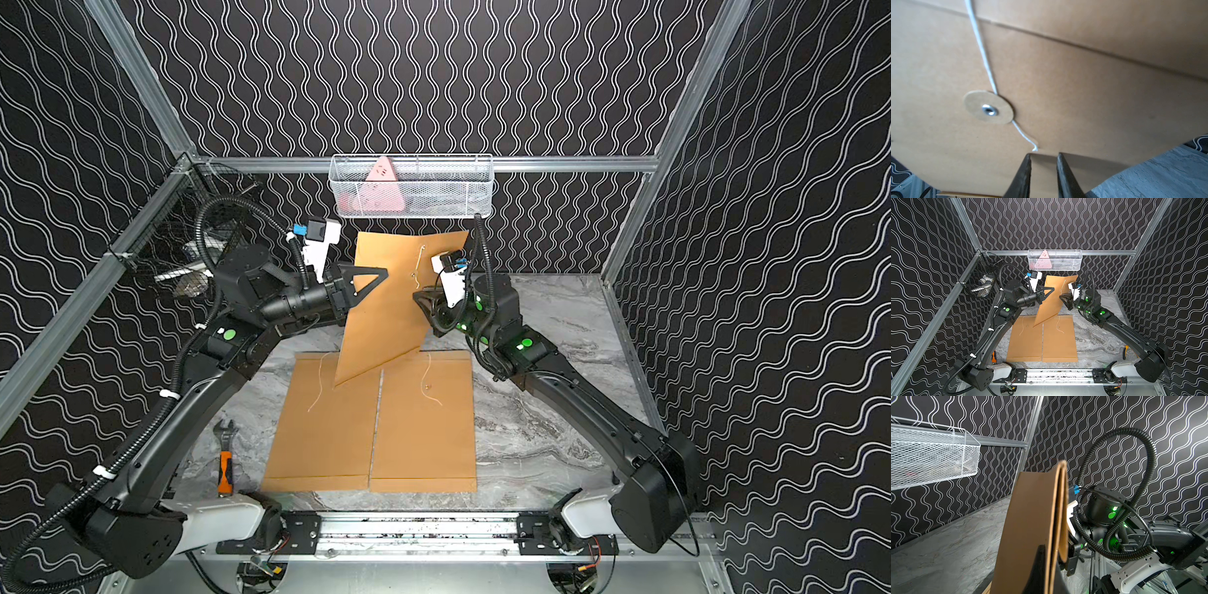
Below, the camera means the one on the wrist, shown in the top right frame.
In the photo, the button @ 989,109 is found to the left of the gripper.
